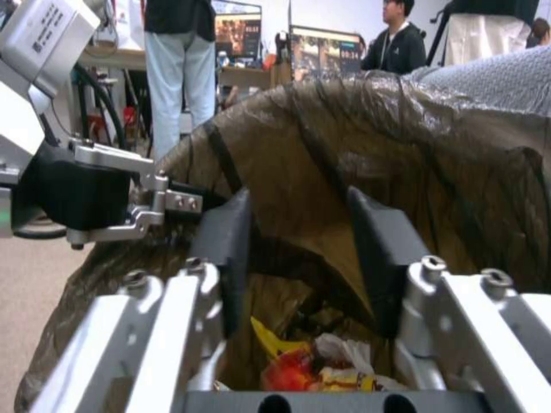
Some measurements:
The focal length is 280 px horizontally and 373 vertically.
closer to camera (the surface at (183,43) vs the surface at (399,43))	surface at (183,43)
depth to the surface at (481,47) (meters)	1.045
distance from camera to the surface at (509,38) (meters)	1.016
